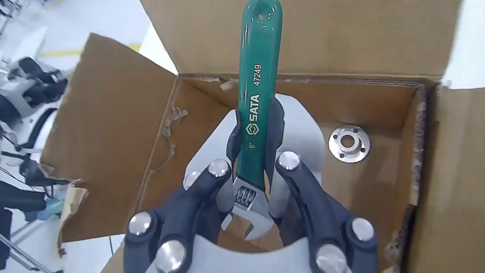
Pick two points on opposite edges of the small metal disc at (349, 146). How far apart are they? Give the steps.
True size ≈ 5.6 cm
Edge pixels: (349, 125), (349, 163)
Size in pixels = 163 - 125 = 38 px
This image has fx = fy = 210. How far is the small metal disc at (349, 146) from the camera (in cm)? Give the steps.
Distance from the camera = focal length × true size / size in pixels = 210 × 5.6 / 38 = 30.9 cm
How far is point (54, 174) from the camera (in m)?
0.204
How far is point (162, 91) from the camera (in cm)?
29.3
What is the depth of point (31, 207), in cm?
145.2
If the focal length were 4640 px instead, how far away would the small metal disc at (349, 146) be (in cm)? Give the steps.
Distance from the camera = focal length × true size / size in pixels = 4640 × 5.6 / 38 = 683.8 cm
